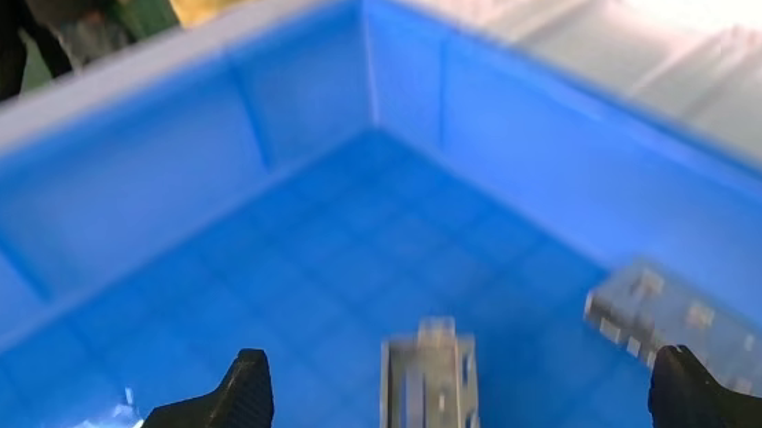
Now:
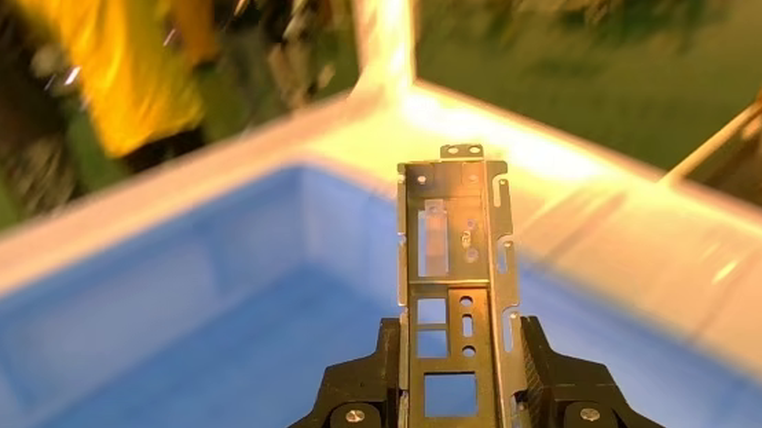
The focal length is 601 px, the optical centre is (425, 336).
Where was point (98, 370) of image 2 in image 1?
[121, 255]
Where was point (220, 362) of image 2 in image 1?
[264, 247]
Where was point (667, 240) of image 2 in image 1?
out of view
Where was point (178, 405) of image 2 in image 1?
[214, 298]
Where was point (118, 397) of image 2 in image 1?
[146, 287]
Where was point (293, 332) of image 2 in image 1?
[352, 211]
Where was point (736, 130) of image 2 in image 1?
out of view
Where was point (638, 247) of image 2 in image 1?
out of view
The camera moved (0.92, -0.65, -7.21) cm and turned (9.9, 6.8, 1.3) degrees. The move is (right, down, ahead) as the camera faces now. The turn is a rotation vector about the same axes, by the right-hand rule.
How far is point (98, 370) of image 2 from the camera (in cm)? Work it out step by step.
Same point in image 1: (121, 255)
Lens distortion: small
Without the rotation = (121, 255) rotated by (-9.9, -6.8, -1.3) degrees = (27, 366)
Disparity in x = 27 - 98 = -71 px
Pixels from centre = 27 - 425 = -398 px
Depth = (focal length * move right - pixels from centre * move ahead) / disparity = (601 * 0.92 - (-398) * (-7.21)) / (-71) = (552.92 - 2869.58) / (-71) = -2316.66 / (-71) = 32.6 cm
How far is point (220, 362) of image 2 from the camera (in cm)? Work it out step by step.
Same point in image 1: (264, 247)
Lens distortion: small
Without the rotation = (264, 247) rotated by (-9.9, -6.8, -1.3) degrees = (186, 355)
Disparity in x = 186 - 220 = -34 px
Pixels from centre = 186 - 425 = -239 px
Depth = (focal length * move right - pixels from centre * move ahead) / disparity = (601 * 0.92 - (-239) * (-7.21)) / (-34) = (552.92 - 1723.19) / (-34) = -1170.27 / (-34) = 34.4 cm
